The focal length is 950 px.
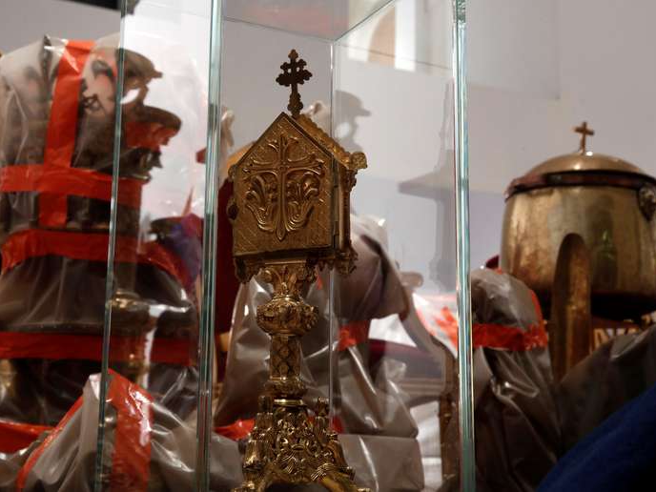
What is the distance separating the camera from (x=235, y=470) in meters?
0.87

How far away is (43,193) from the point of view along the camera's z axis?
1.29 m

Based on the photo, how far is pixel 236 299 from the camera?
0.91 metres

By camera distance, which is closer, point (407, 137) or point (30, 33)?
point (407, 137)

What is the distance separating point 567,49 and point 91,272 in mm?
2083

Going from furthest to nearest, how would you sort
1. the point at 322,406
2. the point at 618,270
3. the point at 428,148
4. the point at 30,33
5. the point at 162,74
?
the point at 30,33
the point at 618,270
the point at 162,74
the point at 428,148
the point at 322,406

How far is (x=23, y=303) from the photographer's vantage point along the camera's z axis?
128 centimetres

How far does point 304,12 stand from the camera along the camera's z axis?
867 mm

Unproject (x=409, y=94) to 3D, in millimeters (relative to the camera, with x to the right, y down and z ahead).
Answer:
(84, -156, 976)

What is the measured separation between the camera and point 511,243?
184 centimetres

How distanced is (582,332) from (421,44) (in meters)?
0.84

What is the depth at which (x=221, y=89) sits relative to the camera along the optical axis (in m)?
0.80

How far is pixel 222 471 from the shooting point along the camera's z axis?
87 centimetres

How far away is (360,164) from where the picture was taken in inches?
27.5

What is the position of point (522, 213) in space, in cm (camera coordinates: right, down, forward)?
(38, -6, 184)

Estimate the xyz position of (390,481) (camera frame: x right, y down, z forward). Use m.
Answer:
(0.05, 0.20, 0.82)

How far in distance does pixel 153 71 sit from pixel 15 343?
1.39 feet

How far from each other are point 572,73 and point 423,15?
2179 mm

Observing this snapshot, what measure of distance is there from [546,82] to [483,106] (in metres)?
0.25

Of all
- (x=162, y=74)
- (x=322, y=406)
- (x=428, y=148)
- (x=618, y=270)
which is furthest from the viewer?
(x=618, y=270)

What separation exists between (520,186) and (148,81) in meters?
0.96

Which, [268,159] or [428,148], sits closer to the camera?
[268,159]

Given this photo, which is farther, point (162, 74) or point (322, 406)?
point (162, 74)
